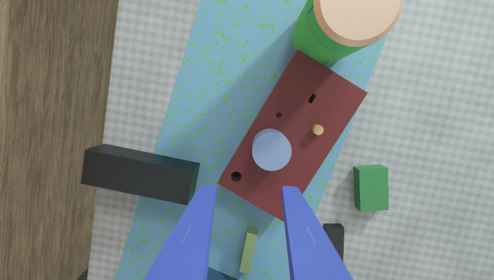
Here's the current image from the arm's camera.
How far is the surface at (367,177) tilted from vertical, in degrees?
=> About 90°
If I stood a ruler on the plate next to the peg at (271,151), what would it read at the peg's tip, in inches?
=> About 1.3 inches
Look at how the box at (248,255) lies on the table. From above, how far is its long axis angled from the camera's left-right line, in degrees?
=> About 79°
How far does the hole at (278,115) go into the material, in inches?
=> About 0.2 inches
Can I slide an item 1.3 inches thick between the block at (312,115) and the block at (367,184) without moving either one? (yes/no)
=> Yes
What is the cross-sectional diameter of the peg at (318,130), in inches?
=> About 0.4 inches
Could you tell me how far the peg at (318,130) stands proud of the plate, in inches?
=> About 0.4 inches
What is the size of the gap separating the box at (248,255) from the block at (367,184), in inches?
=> About 4.8 inches
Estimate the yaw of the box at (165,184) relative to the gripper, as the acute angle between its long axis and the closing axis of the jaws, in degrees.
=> About 11°
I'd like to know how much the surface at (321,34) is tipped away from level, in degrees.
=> About 90°
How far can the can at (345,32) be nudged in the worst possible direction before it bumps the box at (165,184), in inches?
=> About 6.8 inches
